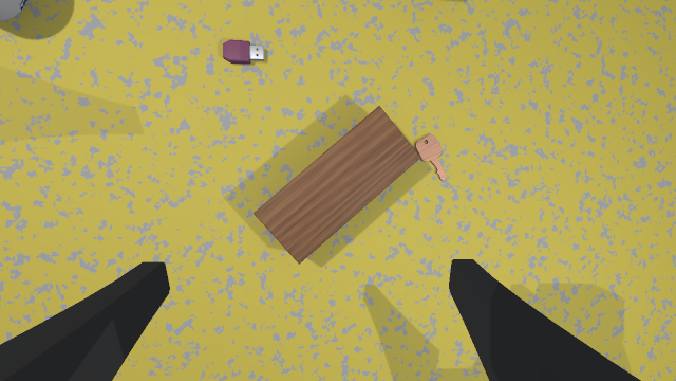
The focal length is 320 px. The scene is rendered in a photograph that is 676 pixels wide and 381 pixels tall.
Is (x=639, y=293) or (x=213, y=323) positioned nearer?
(x=213, y=323)

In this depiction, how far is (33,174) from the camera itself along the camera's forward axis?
0.893 feet

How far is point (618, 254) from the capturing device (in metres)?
0.343

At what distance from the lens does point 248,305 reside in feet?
0.980

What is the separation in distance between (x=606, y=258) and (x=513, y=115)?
0.604 ft

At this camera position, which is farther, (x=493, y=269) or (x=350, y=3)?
(x=493, y=269)

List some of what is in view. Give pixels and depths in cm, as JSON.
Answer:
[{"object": "USB stick", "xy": [242, 52], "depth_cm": 28.0}, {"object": "block", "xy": [337, 185], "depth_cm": 26.3}, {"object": "key", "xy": [431, 152], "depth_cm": 30.9}]

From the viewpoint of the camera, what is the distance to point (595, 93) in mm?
331

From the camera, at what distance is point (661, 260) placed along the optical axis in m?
0.349

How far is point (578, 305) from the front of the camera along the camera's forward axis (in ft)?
1.114

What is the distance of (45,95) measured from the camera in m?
0.271

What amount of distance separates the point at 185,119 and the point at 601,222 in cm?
42.7

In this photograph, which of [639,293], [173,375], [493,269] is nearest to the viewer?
[173,375]

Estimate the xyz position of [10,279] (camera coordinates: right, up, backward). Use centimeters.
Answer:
(-27.9, -7.6, -27.4)

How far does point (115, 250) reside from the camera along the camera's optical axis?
28.3cm

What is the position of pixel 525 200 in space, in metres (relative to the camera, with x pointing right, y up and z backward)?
(0.191, -0.010, -0.327)

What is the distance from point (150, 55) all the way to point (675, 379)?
635 millimetres

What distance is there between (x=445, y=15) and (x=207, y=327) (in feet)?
1.208
